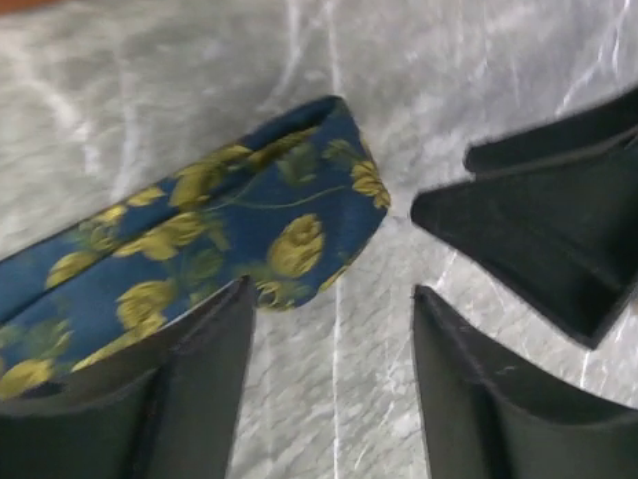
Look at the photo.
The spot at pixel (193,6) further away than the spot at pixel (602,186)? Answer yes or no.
yes

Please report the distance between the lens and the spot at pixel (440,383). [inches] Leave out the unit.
4.1

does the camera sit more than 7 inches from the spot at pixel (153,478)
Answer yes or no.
no

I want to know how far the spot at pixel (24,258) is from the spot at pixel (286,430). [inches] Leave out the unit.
6.2

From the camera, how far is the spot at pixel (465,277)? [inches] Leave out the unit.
13.0

